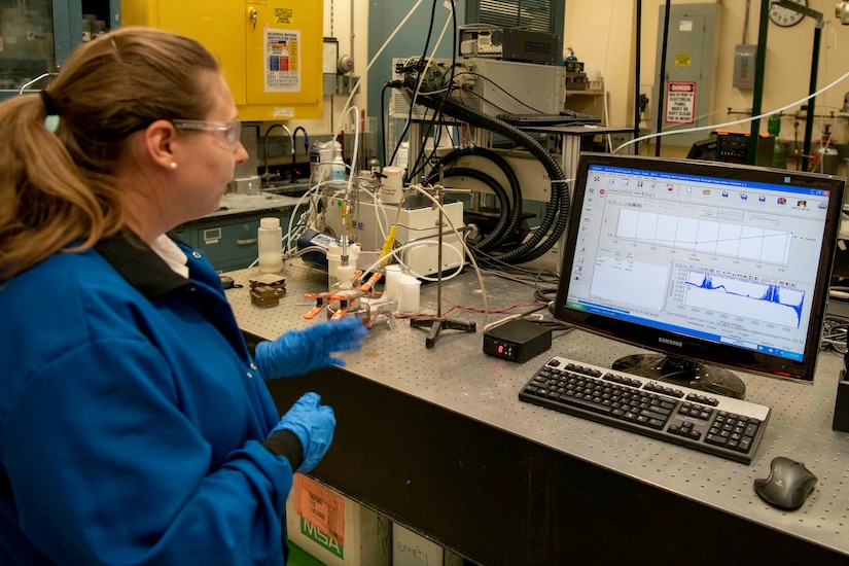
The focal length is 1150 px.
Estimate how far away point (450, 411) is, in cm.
197.8
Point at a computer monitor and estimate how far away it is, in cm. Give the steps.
Location: (700, 267)
Edges: (564, 240), (827, 289)
Size in the image = √((827 − 564)² + (289 − 240)²) = 268 px
True size ≈ 46.6 cm
Depth = focal length × true size ÷ size in the image = 1150 × 46.6 ÷ 268 = 200.0 cm
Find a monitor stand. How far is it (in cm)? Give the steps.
Location: (683, 374)
Edges: (617, 359), (745, 387)
Size in the image = √((745 − 617)² + (387 − 359)²) = 131 px
True size ≈ 23.8 cm
Depth = focal length × true size ÷ size in the image = 1150 × 23.8 ÷ 131 = 208.9 cm
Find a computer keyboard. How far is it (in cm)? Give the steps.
Location: (650, 408)
Edges: (531, 379), (762, 434)
Size in the image = √((762 − 531)² + (434 − 379)²) = 237 px
True size ≈ 39.7 cm
Depth = focal length × true size ÷ size in the image = 1150 × 39.7 ÷ 237 = 192.6 cm
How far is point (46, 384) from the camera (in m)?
1.438
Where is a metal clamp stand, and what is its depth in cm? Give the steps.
Location: (438, 318)
Edges: (434, 345), (440, 168)
Size in the image = √((440 − 434)² + (345 − 168)²) = 177 px
True size ≈ 35.6 cm
Depth = focal length × true size ÷ size in the image = 1150 × 35.6 ÷ 177 = 231.3 cm
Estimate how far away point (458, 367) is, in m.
2.148
